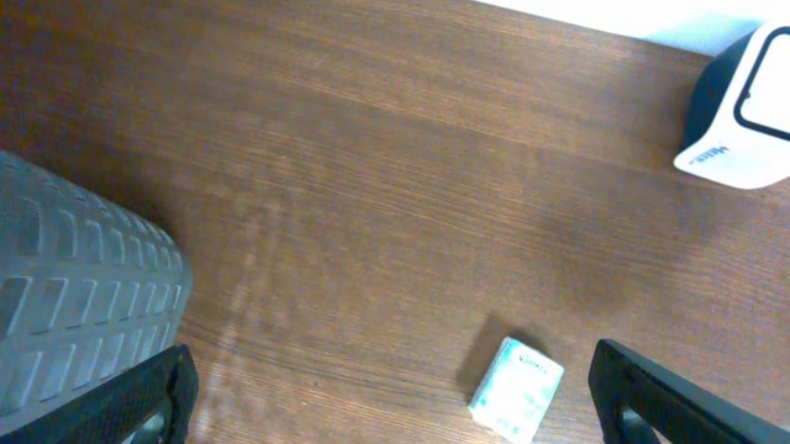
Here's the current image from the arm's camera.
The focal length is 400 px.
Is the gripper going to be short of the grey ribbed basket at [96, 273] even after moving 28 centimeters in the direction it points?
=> no
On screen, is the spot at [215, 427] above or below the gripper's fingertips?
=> below
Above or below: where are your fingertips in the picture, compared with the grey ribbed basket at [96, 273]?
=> below
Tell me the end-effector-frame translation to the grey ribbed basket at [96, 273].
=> left: 16.9 centimeters; down: 5.2 centimeters; forward: 11.7 centimeters
